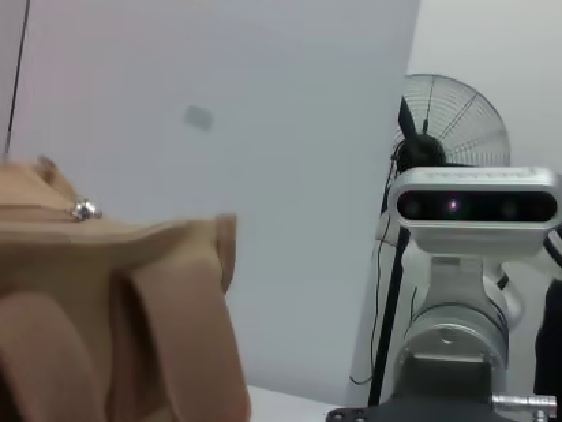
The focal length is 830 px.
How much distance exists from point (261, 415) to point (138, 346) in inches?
21.42

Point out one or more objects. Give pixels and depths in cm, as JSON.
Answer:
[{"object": "fan", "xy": [453, 130], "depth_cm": 189.7}, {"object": "bag", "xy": [32, 369], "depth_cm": 16.3}]

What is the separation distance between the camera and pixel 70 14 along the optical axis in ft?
3.00

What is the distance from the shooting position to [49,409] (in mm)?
165

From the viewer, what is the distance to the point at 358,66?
2.877 ft

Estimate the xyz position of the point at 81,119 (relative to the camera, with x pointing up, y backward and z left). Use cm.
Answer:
(10.1, -92.1, 22.0)

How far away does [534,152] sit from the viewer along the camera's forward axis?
1.97 m

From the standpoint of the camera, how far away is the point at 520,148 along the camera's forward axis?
6.478ft

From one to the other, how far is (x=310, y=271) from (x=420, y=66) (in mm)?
1192

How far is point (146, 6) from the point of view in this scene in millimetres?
901

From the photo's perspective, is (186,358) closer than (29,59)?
Yes

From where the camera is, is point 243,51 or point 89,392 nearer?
point 89,392

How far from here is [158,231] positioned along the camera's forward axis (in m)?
0.27

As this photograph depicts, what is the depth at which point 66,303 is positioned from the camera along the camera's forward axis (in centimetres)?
20.9

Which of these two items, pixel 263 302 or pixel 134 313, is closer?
pixel 134 313

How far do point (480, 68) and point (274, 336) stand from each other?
124.9 cm

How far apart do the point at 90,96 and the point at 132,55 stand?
6.5 centimetres

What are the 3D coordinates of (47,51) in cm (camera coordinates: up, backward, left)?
(17.5, -92.2, 25.6)
